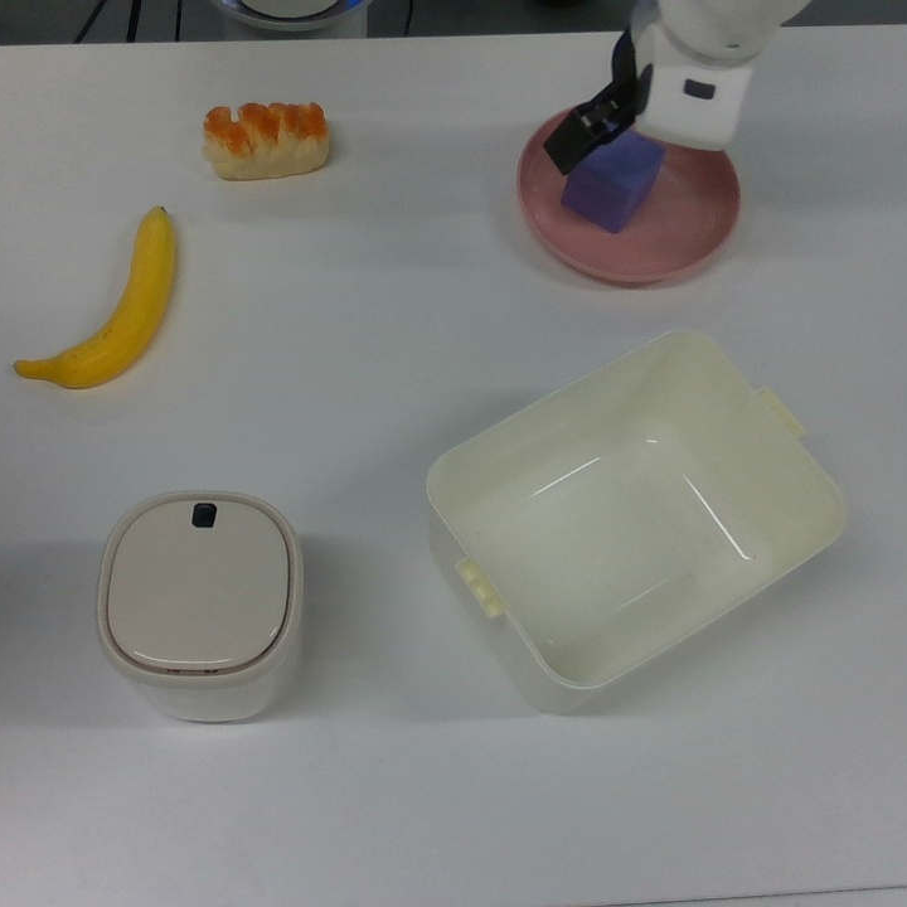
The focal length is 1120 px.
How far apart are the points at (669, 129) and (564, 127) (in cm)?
12.3
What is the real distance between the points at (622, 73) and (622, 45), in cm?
1.9
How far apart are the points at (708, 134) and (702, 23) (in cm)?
7.4
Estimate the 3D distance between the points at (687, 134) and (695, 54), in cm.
5.0
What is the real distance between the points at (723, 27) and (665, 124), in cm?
7.0
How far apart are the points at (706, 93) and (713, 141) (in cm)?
3.2
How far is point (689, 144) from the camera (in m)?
0.765
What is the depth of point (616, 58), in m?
0.825
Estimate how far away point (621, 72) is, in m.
0.819
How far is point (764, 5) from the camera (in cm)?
67.4
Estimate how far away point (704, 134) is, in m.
0.756
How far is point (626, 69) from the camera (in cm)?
81.2
